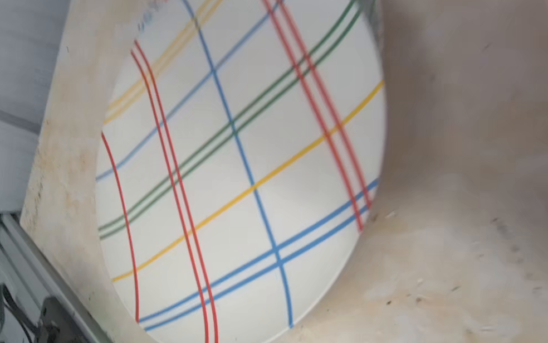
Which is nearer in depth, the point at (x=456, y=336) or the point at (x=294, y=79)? the point at (x=456, y=336)
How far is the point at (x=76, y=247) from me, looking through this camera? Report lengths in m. 0.388 meters
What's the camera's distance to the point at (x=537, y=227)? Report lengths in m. 0.175 meters
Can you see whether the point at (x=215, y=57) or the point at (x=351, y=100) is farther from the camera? the point at (x=215, y=57)
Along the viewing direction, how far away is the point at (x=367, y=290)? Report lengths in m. 0.213 meters
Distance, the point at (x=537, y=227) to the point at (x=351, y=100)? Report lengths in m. 0.098 meters
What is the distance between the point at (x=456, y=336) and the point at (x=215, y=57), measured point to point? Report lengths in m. 0.224 meters
